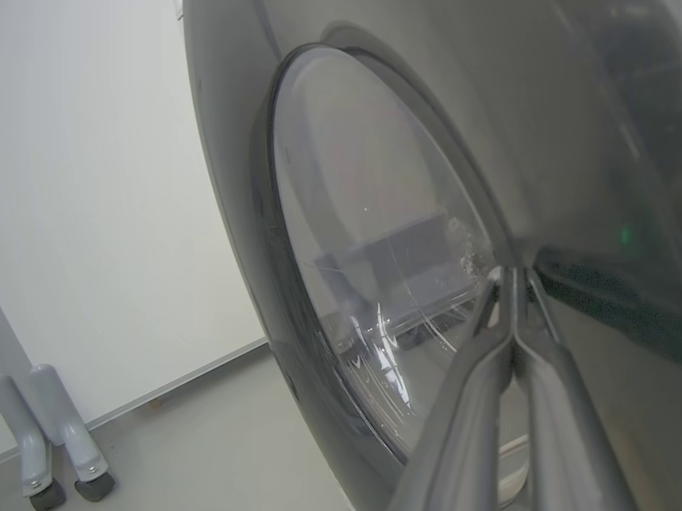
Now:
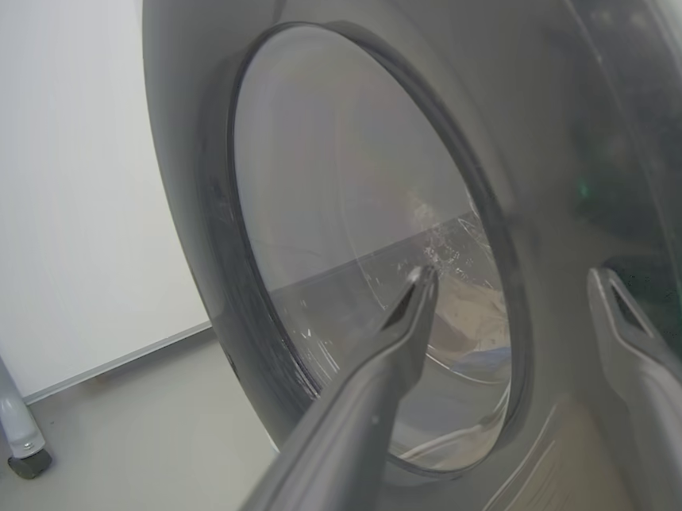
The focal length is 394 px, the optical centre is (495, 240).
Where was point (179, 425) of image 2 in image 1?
[234, 446]
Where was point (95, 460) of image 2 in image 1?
[156, 484]
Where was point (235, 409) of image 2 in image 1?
[287, 428]
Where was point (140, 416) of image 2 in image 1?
[196, 438]
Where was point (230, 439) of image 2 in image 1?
[285, 458]
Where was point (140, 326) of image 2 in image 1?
[191, 350]
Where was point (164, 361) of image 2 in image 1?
[213, 383]
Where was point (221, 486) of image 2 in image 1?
[281, 505]
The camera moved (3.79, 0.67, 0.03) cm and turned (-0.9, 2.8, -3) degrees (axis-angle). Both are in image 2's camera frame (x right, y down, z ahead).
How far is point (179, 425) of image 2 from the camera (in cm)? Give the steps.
Same point in image 1: (234, 446)
Lens distortion: too large to triangulate
Depth ≈ 69.8 cm
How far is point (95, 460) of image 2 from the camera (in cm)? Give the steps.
Same point in image 1: (156, 484)
Lens distortion: too large to triangulate
Depth ≈ 62.2 cm
